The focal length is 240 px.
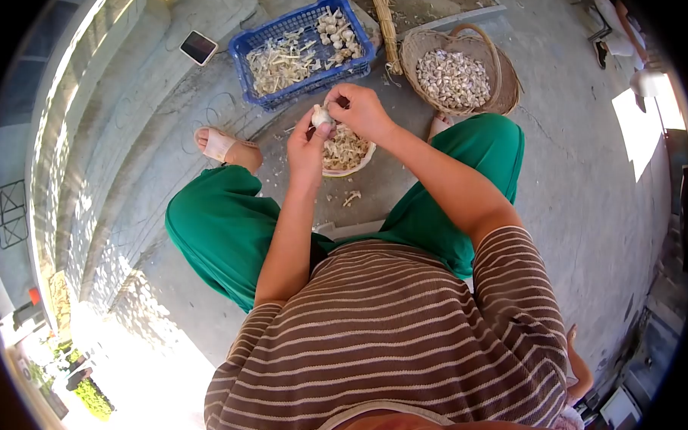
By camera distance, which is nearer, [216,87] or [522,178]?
[216,87]

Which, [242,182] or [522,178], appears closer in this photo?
[242,182]

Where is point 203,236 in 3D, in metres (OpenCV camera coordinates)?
(-0.226, 0.033, 0.328)

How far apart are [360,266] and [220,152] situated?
578mm

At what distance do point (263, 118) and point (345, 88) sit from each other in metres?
0.449

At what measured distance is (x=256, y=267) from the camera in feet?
1.273

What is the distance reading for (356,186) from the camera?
2.777ft

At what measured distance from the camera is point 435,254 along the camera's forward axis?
409 millimetres

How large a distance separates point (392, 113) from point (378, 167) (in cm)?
20.8

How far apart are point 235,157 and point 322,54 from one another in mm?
419

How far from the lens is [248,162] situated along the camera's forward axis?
64.6cm

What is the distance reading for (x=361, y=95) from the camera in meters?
0.314

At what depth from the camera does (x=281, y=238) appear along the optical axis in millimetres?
363

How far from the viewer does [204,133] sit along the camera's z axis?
1.924 ft

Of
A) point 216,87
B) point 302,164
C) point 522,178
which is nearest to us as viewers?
point 302,164

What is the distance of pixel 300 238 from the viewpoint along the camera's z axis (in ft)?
1.232

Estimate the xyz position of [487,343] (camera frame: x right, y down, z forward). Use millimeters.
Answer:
(135, 119, 164)

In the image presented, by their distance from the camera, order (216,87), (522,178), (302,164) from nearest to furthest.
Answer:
(302,164) → (216,87) → (522,178)

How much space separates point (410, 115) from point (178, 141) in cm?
88.7

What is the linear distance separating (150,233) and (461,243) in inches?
47.18

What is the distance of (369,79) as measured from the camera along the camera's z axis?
2.471 ft

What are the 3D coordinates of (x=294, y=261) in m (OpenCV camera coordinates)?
(-0.079, 0.075, 0.366)

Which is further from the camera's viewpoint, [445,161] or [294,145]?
[294,145]
